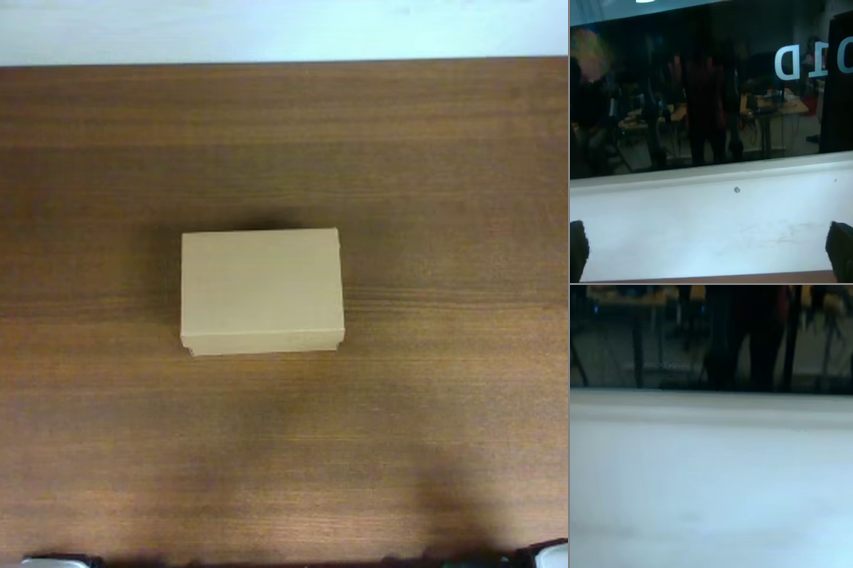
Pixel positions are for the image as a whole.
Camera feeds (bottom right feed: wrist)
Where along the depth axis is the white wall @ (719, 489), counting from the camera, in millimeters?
757 mm.

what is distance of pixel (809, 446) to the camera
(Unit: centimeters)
71.0 cm.

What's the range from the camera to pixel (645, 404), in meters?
0.694 m.

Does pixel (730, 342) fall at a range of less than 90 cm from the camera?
Yes.

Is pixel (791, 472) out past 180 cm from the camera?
No.

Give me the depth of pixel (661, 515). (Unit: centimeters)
79.3 cm.

